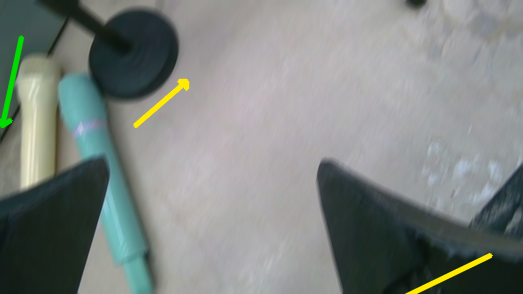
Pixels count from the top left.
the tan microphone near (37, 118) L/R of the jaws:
Left.
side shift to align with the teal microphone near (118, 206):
98 millimetres to the left.
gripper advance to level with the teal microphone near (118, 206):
72 millimetres.
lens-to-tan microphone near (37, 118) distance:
385 millimetres.
